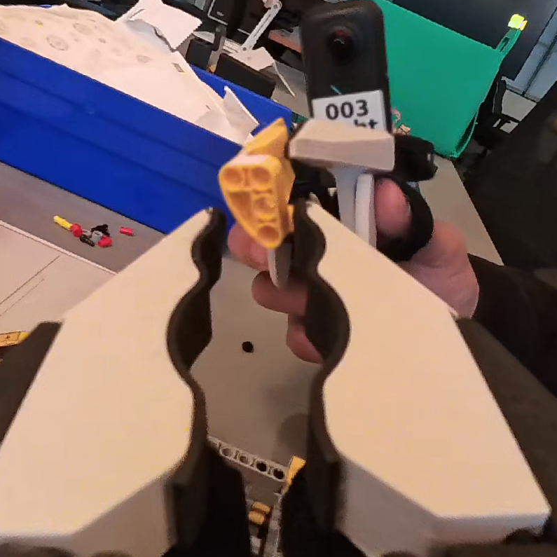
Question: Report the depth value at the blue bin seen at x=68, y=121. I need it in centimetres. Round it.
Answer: Approximately 44 cm

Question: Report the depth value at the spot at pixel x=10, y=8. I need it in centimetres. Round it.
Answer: Approximately 48 cm

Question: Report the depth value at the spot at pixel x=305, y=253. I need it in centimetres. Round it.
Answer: Approximately 13 cm

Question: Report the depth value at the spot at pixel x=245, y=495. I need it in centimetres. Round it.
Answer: Approximately 24 cm

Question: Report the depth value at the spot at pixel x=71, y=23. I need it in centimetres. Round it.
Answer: Approximately 52 cm

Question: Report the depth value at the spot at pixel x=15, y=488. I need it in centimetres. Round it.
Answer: Approximately 7 cm

